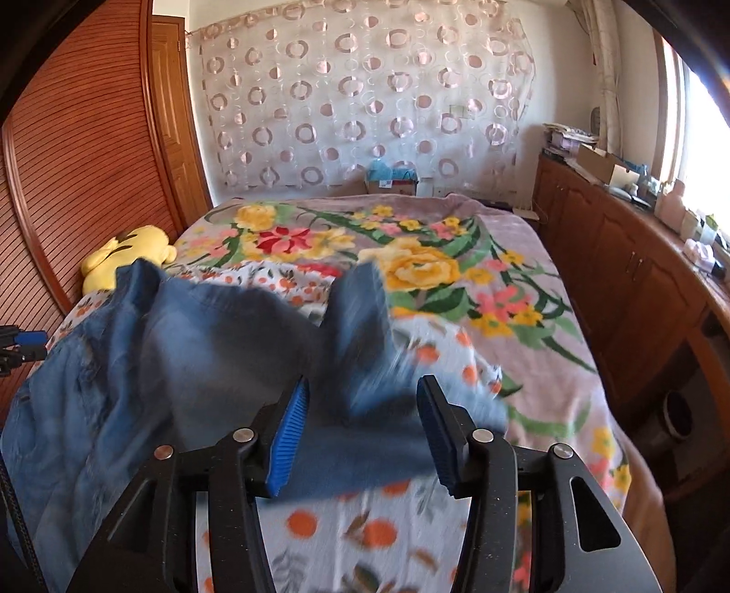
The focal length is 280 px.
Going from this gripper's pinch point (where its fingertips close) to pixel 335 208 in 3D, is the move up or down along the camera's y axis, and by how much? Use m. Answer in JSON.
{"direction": "up", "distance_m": 0.511}

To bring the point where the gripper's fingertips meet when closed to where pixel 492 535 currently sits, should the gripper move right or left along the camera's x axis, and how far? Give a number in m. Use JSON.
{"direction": "right", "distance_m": 0.026}

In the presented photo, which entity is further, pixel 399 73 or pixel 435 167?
pixel 435 167

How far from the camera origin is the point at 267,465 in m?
0.067

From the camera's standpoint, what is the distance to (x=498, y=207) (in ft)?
5.639

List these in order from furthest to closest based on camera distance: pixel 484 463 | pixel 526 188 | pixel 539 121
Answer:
pixel 526 188, pixel 539 121, pixel 484 463

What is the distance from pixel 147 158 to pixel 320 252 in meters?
0.876

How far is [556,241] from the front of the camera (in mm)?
1406

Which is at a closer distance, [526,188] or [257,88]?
[257,88]

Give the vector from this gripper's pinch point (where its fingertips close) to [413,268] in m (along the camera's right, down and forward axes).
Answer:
(0.162, -0.188, 0.758)

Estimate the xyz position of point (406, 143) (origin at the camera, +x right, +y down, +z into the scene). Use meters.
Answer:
(0.297, -1.150, 1.652)

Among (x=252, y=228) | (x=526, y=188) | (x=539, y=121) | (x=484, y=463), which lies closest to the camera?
(x=484, y=463)

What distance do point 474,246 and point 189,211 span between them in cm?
128.8

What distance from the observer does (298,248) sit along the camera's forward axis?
0.967m

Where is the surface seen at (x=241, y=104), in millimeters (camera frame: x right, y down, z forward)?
(-827, -1472, 1465)

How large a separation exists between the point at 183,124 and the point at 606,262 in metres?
2.629

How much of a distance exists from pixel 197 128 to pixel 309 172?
0.979 m

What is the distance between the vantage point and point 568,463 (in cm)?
5.8

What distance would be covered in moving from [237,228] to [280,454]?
1.194 metres

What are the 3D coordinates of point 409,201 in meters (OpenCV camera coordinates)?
(0.222, -0.531, 1.236)

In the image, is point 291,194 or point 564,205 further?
point 291,194

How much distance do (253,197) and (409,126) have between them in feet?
4.123

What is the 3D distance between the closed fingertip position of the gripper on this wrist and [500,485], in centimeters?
8.1

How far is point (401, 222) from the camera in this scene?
43.43 inches

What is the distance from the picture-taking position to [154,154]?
33.21 inches

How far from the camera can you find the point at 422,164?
1.732 meters

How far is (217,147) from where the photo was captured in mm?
1689
